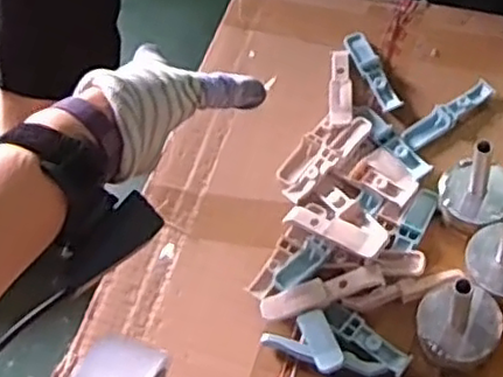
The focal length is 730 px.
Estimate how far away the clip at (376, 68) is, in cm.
66.9
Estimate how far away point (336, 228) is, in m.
0.582
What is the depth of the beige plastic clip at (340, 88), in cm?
66.0
